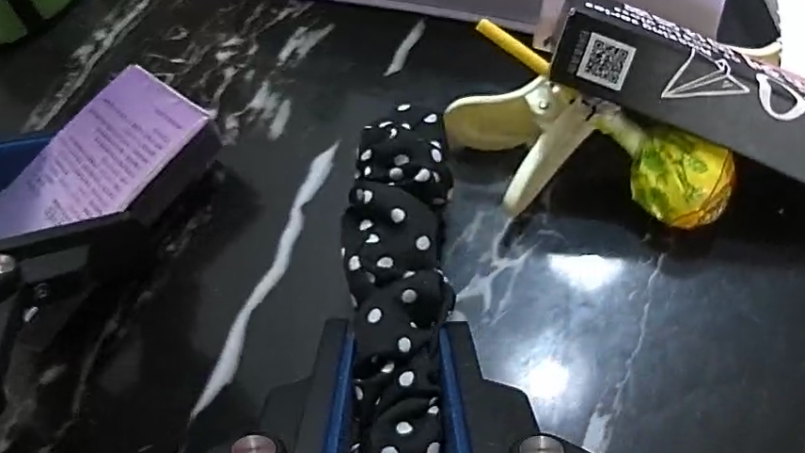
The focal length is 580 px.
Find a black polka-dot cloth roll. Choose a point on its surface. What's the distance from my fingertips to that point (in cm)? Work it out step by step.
Where the fingertips would meet: at (401, 343), depth ≈ 12.9 cm
Black polka-dot cloth roll: at (390, 223), depth ≈ 12.8 cm
Forward = object depth - fingertip depth = 12.8 - 12.9 = -0.1 cm
Right of the fingertips ≈ -0.3 cm
Down from the fingertips ≈ -2.8 cm
Total distance = √(forward² + right² + down²) = √((-0.1)² + (-0.3)² + (-2.8)²) = 2.8 cm
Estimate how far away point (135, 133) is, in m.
0.161
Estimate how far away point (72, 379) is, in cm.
14.6
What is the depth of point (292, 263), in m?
0.158
